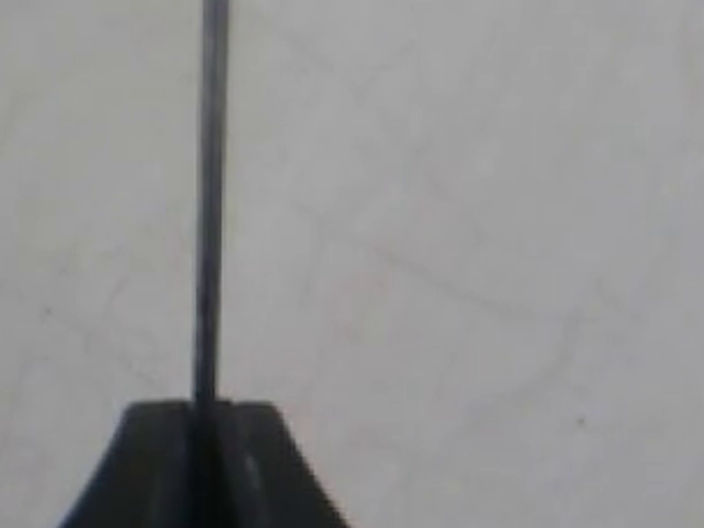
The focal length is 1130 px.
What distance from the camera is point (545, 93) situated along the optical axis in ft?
0.527

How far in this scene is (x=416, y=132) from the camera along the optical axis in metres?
0.163

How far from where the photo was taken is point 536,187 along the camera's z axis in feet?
0.537

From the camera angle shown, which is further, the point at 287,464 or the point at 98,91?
the point at 98,91

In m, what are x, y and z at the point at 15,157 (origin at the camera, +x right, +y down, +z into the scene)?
(-0.052, -0.016, 0.169)

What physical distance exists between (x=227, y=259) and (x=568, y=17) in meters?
0.059

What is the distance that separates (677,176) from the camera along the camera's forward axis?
162 mm

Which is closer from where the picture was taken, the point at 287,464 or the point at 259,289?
the point at 287,464

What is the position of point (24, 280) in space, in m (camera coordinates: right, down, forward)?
(-0.051, 0.003, 0.173)

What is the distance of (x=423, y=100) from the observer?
0.162 meters

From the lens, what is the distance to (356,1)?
0.160 metres

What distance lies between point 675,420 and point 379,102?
6.1 centimetres

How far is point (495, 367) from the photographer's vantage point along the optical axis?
6.70 inches

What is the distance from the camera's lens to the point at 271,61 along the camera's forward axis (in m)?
0.163

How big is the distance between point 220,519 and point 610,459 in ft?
0.286

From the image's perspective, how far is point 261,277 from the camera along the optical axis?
170mm

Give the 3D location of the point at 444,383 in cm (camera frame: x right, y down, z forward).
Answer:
(1.3, 1.7, 17.1)

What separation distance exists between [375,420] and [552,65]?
5.8 cm

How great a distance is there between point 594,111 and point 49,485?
0.332 ft
